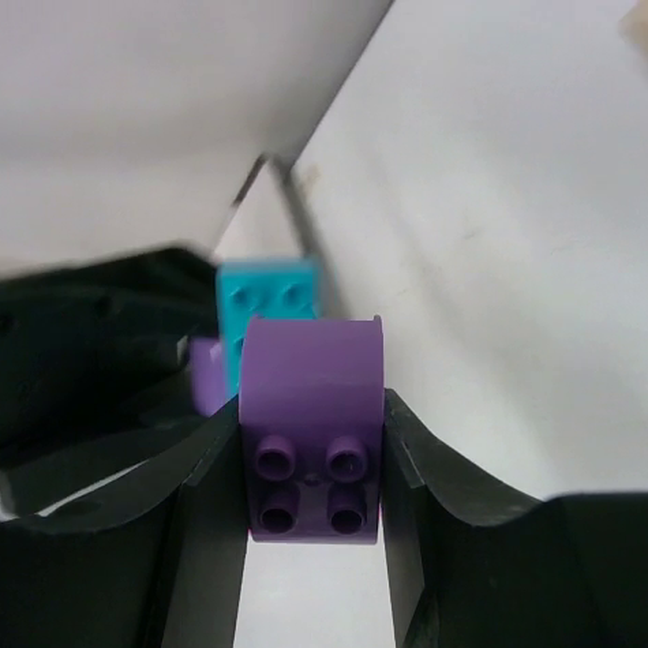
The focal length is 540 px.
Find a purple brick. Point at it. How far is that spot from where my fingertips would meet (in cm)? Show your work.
Where the fingertips would meet: at (317, 401), depth ~ 14.9 cm
Purple brick: at (311, 374), depth ~ 11.8 cm
Forward = object depth - fingertip depth = 11.8 - 14.9 = -3.1 cm
Right of the fingertips ~ 0.0 cm
Down from the fingertips ~ -1.0 cm
Total distance = sqrt(forward**2 + right**2 + down**2) = sqrt((-3.1)**2 + 0.0**2 + (-1.0)**2) = 3.3 cm
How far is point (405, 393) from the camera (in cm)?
48.4
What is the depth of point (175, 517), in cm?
7.4
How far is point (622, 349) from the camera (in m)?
0.33
